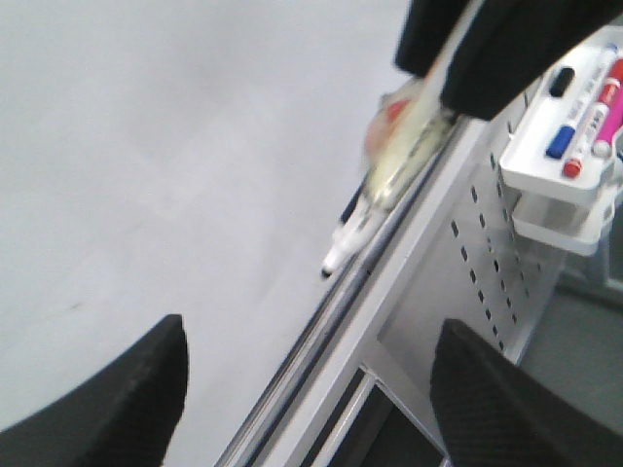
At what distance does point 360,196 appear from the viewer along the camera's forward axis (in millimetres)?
170

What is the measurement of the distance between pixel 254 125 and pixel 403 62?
0.096 metres

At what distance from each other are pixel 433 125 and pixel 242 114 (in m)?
0.103

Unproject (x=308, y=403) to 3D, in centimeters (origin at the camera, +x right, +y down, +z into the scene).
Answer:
(-0.3, 12.5, 31.8)

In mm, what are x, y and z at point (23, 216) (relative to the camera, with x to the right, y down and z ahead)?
(-97, 1, 162)

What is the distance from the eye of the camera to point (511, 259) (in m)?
0.554

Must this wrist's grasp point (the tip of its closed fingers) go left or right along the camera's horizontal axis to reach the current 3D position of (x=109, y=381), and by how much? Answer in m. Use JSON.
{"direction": "left", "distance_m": 0.033}

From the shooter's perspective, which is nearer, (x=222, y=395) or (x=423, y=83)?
(x=423, y=83)

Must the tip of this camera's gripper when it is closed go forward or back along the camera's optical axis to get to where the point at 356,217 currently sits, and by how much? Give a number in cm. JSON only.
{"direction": "forward", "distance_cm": 5.4}

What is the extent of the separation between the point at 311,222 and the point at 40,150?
14.3cm

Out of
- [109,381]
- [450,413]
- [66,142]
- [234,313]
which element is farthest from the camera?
[234,313]

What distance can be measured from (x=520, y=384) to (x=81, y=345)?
0.165 m

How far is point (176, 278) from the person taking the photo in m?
0.213

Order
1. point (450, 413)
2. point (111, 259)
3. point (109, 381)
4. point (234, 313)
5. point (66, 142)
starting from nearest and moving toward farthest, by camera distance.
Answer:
point (109, 381), point (450, 413), point (66, 142), point (111, 259), point (234, 313)

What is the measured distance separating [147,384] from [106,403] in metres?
0.015

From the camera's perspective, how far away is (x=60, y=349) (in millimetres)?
183

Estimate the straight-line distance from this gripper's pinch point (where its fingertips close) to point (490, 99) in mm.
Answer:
84

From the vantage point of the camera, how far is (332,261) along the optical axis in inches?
7.29

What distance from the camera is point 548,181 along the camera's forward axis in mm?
436

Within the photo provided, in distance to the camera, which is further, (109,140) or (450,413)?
(109,140)

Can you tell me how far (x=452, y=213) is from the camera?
41.2 centimetres

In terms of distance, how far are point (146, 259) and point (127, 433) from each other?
126mm

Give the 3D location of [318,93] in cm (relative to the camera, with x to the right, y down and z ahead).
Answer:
(0.3, -6.2, 24.9)

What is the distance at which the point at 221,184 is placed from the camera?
0.217 metres

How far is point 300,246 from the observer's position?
0.267 meters

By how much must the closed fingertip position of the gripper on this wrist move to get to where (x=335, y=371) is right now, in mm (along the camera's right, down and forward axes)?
(16, 73, 208)

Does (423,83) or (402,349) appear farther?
(402,349)
